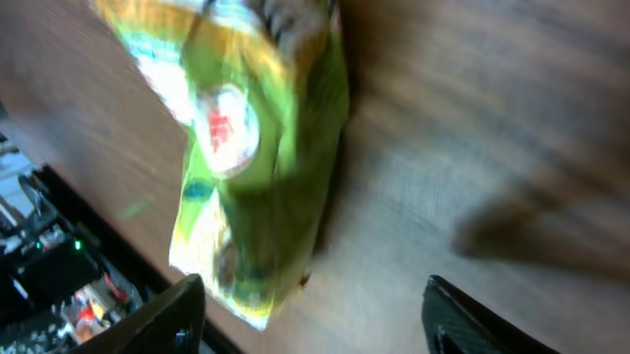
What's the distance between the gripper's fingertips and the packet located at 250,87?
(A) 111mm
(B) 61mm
B
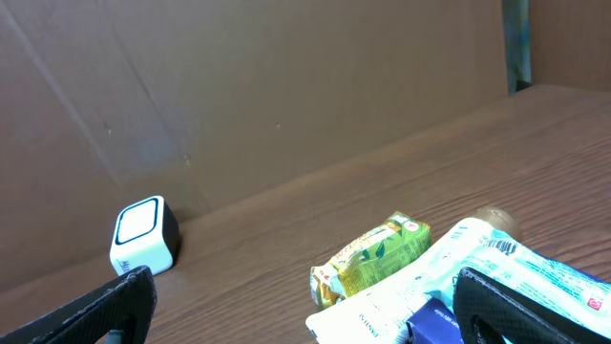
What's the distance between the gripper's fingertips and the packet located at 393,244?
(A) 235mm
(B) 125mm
A
